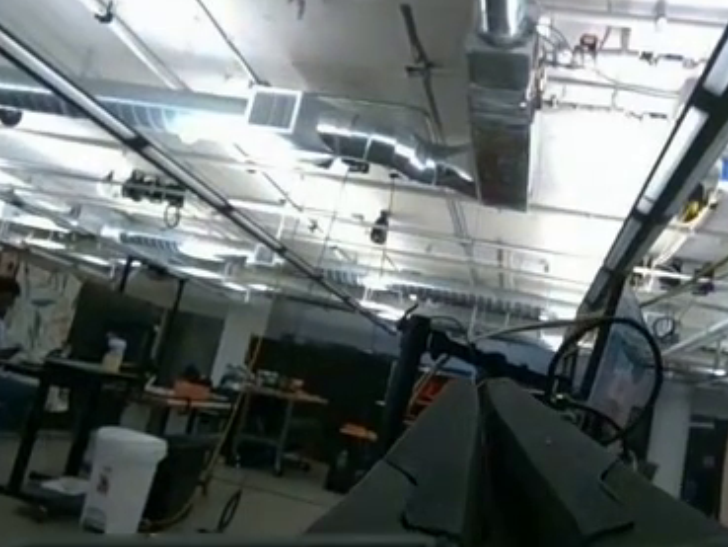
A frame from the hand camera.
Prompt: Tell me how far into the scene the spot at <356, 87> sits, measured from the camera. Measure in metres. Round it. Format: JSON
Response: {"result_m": 3.90}

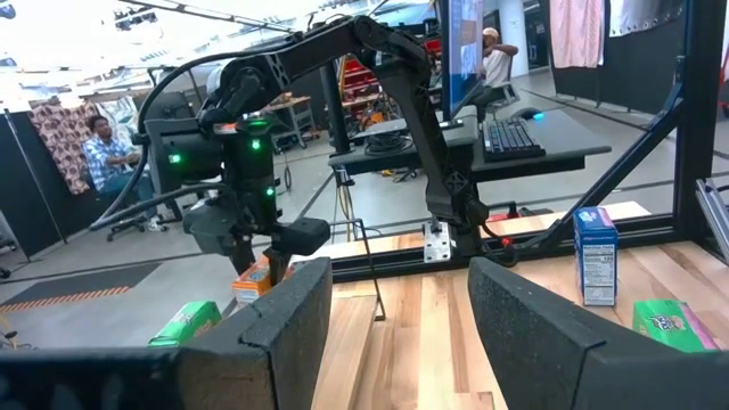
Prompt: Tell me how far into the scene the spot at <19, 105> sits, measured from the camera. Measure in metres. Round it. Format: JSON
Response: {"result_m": 4.43}

